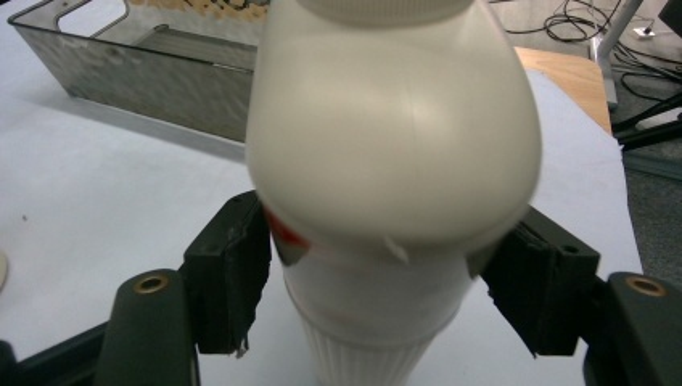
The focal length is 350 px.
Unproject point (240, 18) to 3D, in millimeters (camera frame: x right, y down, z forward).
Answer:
(-111, -193, 386)

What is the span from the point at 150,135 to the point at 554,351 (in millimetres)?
333

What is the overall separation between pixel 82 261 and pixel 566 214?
13.45 inches

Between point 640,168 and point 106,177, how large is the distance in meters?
1.437

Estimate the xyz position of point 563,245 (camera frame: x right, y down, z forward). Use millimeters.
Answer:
(46, 11, 71)

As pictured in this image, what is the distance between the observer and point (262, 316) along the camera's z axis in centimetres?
21.2

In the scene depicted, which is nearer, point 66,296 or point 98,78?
point 66,296

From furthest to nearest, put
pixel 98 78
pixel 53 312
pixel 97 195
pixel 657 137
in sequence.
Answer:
pixel 657 137
pixel 98 78
pixel 97 195
pixel 53 312

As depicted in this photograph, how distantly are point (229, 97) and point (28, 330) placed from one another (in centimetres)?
19.3

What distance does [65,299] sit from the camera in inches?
8.67

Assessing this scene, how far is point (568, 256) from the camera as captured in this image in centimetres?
6.7

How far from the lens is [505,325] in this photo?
205 millimetres

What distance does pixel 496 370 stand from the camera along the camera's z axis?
0.625ft

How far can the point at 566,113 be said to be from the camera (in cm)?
32.2

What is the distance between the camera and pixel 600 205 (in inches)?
10.09

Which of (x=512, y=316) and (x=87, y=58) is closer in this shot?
(x=512, y=316)

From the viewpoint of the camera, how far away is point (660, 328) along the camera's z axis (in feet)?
0.178
